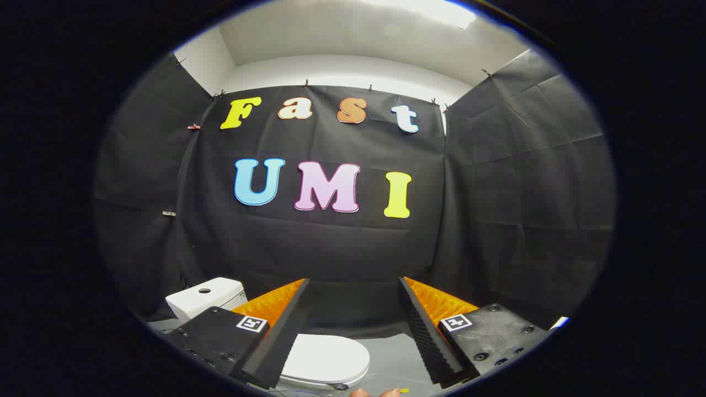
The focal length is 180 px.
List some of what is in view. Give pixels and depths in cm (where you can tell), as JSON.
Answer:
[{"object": "small square black-and-white marker", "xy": [252, 322]}, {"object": "toilet lid", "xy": [325, 359]}, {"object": "black cloth wall", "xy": [342, 247], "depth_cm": 94.9}, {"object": "bright light panel", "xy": [436, 11]}]

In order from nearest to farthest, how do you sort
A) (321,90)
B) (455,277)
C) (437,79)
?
1. (455,277)
2. (321,90)
3. (437,79)

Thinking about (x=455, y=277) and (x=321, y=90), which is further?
(x=321, y=90)

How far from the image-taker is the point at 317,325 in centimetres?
89.4

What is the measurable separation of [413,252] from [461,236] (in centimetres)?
31.4

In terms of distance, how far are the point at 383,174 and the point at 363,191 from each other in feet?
0.538

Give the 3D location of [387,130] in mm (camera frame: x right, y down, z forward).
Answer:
(188, -522, 1042)

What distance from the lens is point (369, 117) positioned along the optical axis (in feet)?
3.410

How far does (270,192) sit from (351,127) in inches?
26.12

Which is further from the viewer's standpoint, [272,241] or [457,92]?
[457,92]

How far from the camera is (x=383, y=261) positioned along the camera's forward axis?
97.4 cm

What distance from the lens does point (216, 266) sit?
0.809 meters

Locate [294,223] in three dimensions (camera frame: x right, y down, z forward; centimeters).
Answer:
(-34.6, 13.8, 92.3)

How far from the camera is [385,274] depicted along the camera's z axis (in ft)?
3.190

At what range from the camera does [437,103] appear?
1.104m

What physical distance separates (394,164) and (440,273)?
0.825 metres

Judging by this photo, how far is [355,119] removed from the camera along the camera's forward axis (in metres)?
1.032

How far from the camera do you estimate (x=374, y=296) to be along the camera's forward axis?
3.143 ft
